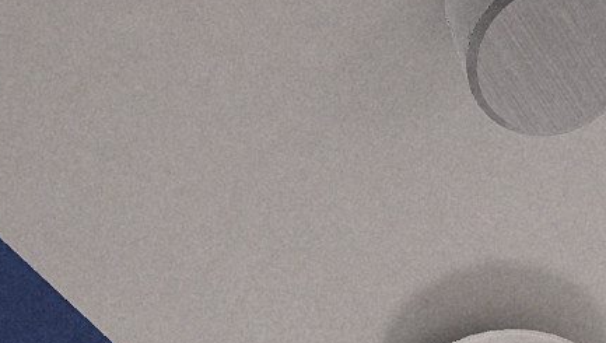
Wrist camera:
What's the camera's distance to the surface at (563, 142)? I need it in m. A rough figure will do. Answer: Roughly 0.48 m.
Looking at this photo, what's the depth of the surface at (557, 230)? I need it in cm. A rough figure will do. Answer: Roughly 50 cm.
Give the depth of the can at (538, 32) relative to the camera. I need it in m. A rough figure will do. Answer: Roughly 0.34 m.
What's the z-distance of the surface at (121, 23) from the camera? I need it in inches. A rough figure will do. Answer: Roughly 18 in.
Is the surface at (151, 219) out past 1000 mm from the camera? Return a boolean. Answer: False
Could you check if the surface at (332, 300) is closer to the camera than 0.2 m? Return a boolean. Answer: False
